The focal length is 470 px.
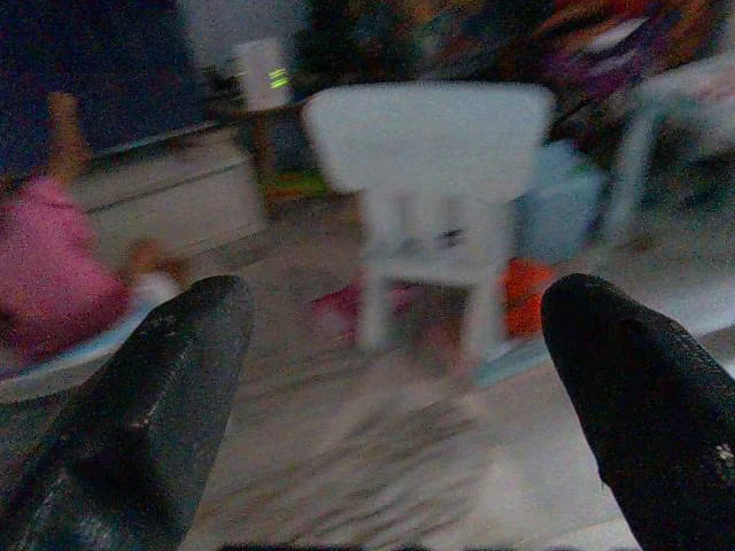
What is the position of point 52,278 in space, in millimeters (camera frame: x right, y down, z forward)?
(-645, 8, 939)

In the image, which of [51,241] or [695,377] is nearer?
[695,377]

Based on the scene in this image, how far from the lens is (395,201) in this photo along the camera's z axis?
875 mm

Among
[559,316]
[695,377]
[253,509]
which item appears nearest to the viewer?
[695,377]

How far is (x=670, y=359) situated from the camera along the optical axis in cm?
6.7

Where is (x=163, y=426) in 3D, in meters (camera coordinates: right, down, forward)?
(-0.028, 0.021, 0.063)

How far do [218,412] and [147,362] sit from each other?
0.059 feet

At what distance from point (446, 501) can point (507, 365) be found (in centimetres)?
35.1

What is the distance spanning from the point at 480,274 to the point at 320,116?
43.9 cm

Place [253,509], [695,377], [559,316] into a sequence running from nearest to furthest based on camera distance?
[695,377], [559,316], [253,509]

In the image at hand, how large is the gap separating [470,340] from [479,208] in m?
0.34

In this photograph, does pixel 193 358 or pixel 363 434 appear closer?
pixel 193 358

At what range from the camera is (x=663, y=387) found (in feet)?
0.22

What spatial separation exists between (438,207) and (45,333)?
0.83 metres

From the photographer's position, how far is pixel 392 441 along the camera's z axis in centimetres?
98.0

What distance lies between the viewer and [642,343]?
0.237 feet

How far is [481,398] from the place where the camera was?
1.03m

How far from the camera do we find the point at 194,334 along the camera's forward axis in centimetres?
7.3

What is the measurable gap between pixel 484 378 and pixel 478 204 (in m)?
0.44

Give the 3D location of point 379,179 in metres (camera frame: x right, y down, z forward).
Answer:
(0.016, -0.174, 0.857)

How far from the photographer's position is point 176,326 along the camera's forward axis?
0.07 metres

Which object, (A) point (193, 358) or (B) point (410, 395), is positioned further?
(B) point (410, 395)

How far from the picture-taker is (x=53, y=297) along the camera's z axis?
938mm
